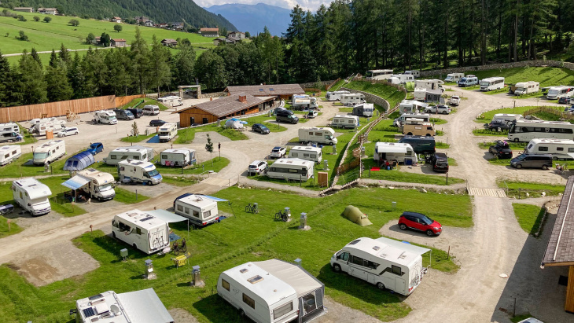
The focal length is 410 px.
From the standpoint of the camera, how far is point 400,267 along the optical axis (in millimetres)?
19156

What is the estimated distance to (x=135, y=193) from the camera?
121 ft

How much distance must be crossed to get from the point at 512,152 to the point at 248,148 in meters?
29.5

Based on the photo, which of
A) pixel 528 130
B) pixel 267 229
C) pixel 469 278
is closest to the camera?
pixel 469 278

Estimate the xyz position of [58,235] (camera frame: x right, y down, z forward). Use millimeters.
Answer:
(-15665, 5069, 28359)

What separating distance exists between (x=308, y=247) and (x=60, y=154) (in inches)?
1481

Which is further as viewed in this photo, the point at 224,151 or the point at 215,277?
the point at 224,151

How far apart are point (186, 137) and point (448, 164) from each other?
113ft

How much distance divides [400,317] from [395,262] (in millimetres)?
2476

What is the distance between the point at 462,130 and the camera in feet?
175

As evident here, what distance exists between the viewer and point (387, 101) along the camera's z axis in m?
75.4

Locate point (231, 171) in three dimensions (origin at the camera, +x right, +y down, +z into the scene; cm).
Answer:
(-580, 107, 4325)

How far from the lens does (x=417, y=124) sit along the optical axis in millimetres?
51188

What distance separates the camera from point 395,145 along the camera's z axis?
134ft

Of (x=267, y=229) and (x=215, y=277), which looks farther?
(x=267, y=229)

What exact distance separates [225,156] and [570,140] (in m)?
37.1

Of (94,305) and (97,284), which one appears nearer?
(94,305)

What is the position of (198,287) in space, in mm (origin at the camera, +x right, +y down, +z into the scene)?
(-4419, 6285, 20656)

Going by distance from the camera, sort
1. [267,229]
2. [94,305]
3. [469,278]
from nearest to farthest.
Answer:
1. [94,305]
2. [469,278]
3. [267,229]

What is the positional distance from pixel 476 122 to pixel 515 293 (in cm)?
4122

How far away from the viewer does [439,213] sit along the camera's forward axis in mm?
29484

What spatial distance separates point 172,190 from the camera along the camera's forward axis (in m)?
38.0

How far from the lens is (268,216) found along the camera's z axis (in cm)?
3042
